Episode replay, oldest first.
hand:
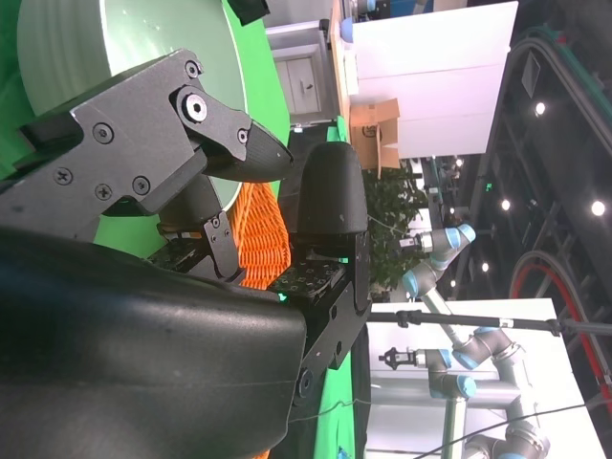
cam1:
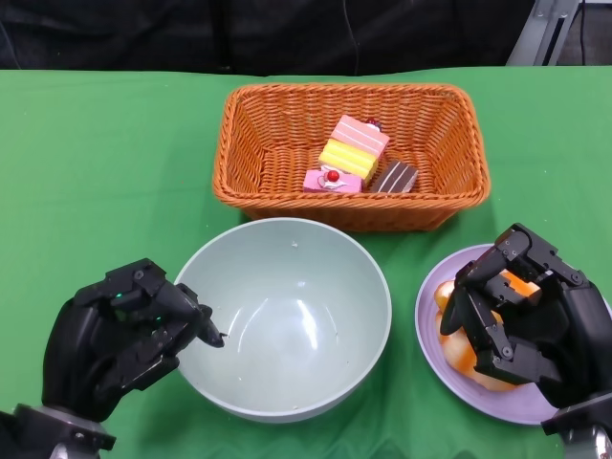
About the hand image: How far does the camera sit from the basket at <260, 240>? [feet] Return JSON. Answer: {"result_ft": 1.7}
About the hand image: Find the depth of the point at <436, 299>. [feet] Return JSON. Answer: {"result_ft": 5.4}
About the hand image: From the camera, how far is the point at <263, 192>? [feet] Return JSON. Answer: {"result_ft": 1.5}
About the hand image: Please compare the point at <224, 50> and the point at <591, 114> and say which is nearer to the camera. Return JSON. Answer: {"result": "point at <224, 50>"}
